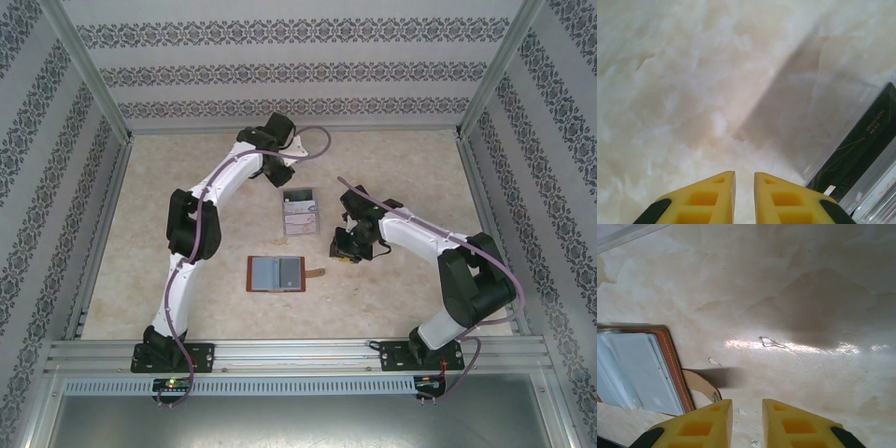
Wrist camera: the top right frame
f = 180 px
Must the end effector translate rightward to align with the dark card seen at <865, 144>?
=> yes
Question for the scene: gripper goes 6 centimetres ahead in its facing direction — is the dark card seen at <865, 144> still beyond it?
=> no
